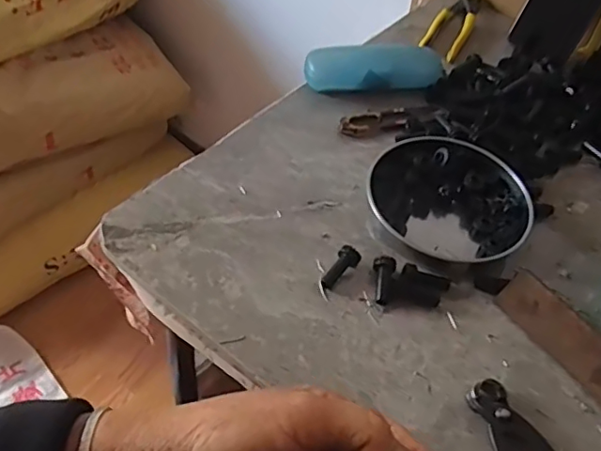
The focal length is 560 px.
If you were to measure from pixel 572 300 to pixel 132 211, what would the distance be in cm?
36.9

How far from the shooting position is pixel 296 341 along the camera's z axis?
40.2 cm

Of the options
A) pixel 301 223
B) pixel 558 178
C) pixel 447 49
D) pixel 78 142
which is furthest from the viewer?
pixel 78 142

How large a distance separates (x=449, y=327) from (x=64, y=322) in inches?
40.22

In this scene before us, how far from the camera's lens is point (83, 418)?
0.823 ft

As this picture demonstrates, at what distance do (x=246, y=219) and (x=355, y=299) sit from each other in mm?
115

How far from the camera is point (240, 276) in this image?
0.431m

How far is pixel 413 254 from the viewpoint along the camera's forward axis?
1.496ft

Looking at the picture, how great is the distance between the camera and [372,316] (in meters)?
0.424

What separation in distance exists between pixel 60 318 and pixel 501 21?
104.2cm

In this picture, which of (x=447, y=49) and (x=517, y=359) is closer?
(x=517, y=359)

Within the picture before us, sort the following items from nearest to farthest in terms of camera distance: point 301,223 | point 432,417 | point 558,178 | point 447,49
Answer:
1. point 432,417
2. point 301,223
3. point 558,178
4. point 447,49

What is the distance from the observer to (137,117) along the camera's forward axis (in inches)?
48.98

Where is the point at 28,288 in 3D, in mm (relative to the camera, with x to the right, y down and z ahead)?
(-592, 138, 1213)

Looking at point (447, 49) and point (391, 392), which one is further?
point (447, 49)

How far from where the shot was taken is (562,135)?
1.932ft

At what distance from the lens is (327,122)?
1.882 feet

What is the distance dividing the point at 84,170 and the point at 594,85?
3.251ft

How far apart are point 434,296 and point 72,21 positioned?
0.948 m

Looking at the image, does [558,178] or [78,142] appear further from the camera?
[78,142]

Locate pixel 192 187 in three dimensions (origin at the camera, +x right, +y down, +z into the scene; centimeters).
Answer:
(-9.5, -3.3, 48.6)

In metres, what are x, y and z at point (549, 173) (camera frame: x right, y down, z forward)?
(0.249, -0.052, 0.556)

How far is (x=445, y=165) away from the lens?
51.1cm
